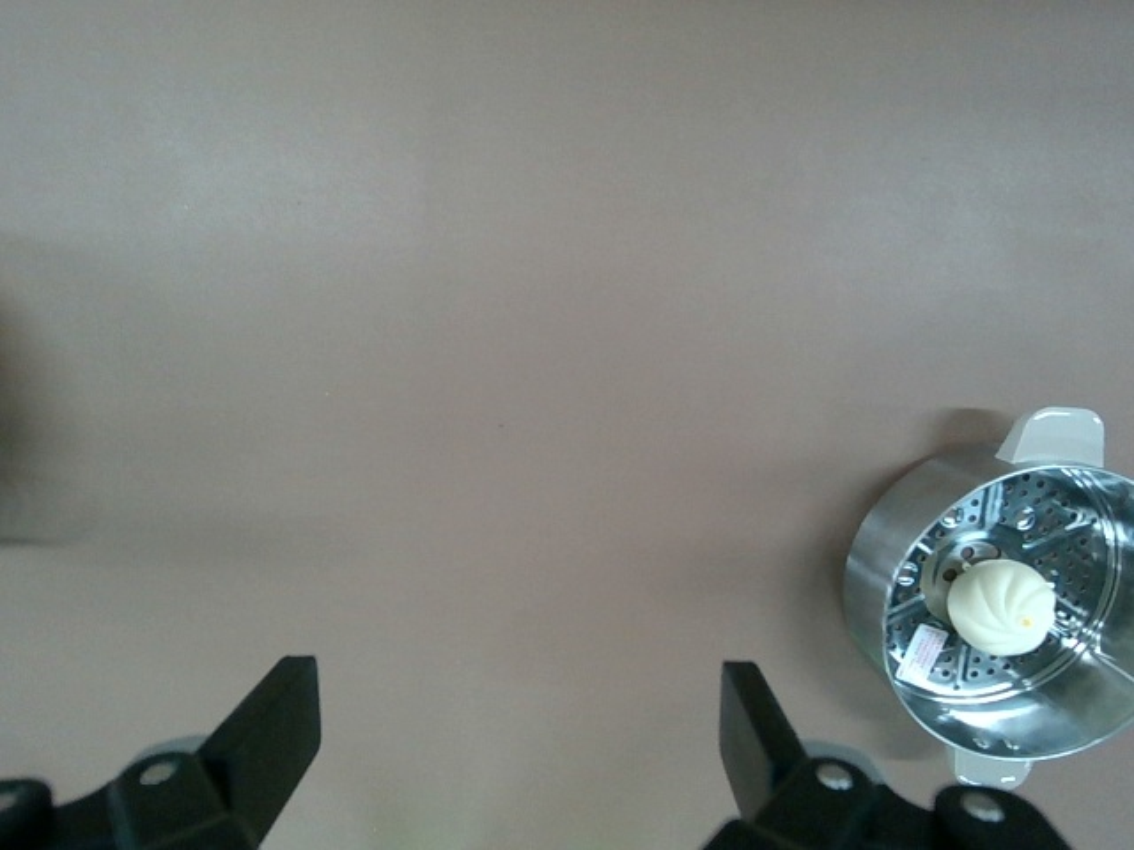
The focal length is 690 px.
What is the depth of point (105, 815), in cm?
9.9
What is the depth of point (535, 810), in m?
0.619
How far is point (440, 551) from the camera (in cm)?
57.0
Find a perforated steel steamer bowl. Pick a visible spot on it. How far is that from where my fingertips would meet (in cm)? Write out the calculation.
Where the fingertips would meet: at (526, 677), depth ≈ 16.4 cm
Perforated steel steamer bowl: at (1037, 503), depth ≈ 55.9 cm
Ahead = object depth − fingertip depth = 55.9 − 16.4 = 39.5 cm
Right of the fingertips ≈ 39.4 cm
Down from the fingertips ≈ 0.3 cm
Straight-line distance = √(ahead² + right² + down²) = √(39.5² + 39.4² + 0.3²) = 55.8 cm
